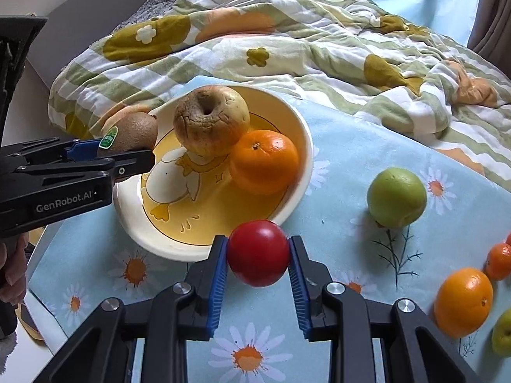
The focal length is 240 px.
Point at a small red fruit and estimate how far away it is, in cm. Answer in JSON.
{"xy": [258, 252], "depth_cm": 10.5}
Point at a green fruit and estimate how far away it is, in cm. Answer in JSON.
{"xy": [396, 197], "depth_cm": 15.9}
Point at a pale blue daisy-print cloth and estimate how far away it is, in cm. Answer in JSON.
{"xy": [333, 159], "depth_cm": 23.4}
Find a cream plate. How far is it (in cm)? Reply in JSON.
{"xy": [294, 127], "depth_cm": 22.4}
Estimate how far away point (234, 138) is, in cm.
20.7
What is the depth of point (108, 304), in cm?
6.3
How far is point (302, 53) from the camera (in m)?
0.577
